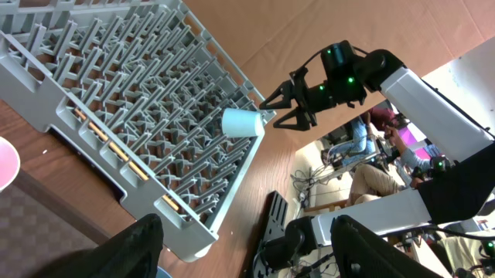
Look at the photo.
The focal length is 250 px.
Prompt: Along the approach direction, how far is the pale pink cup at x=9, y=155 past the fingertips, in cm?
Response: 15.7 cm.

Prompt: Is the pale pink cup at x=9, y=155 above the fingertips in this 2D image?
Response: Yes.

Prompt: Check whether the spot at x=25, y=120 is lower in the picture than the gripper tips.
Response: No.

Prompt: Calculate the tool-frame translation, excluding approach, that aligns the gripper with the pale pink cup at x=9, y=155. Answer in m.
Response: 0.254 m left; 0.059 m down.

